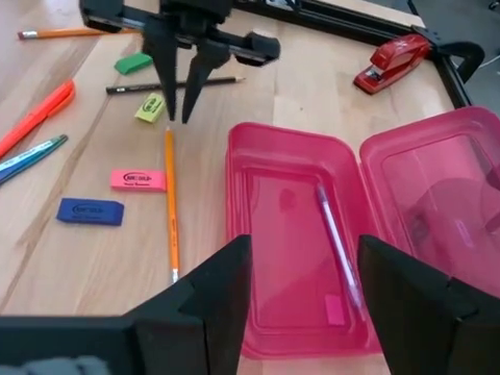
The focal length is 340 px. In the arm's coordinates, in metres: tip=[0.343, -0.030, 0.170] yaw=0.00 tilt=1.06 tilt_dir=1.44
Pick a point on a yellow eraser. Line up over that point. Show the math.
Yellow eraser: pixel (150, 106)
Going straight down, the gripper lands at: (230, 367)
Error right in the image ≈ -0.112 m
Error up in the image ≈ 0.255 m
Image right, in the arm's axes = (cos(yaw), sin(yaw)) = (cos(0.00), sin(0.00)) = (1.000, 0.000)
Image up, in the arm's axes = (-sin(yaw), cos(yaw)) = (0.000, 1.000)
Move = error right × image right + error up × image up = -0.112 × (1.000, 0.000) + 0.255 × (0.000, 1.000) = (-0.112, 0.255) m
Goal = tip + move = (0.343, -0.030) + (-0.112, 0.255) = (0.231, 0.225) m
Length of the move = √((-0.112)² + 0.255²) = 0.279 m
Lined up already (within 0.02 m)? 0.279 ≥ 0.02, so no
